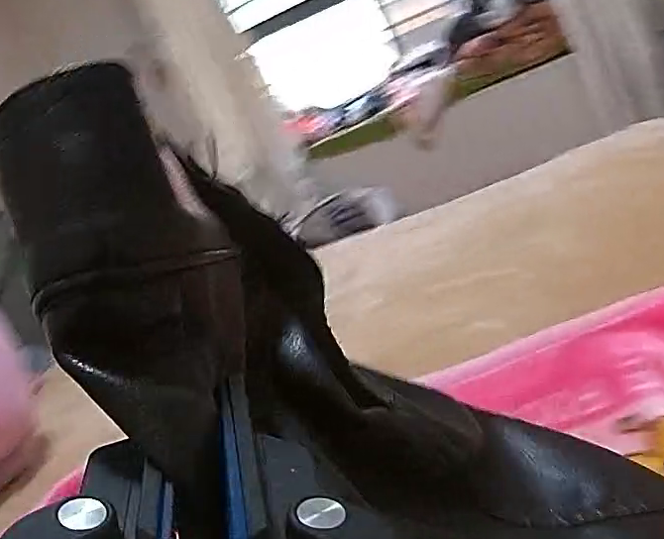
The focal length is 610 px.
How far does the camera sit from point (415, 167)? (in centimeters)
279.8 centimeters
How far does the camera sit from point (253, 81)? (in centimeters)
266.8 centimeters
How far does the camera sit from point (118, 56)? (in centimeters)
282.7 centimeters
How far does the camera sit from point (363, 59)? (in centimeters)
329.3 centimeters
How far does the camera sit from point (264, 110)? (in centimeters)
269.6 centimeters
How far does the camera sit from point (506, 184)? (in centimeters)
153.0 centimeters
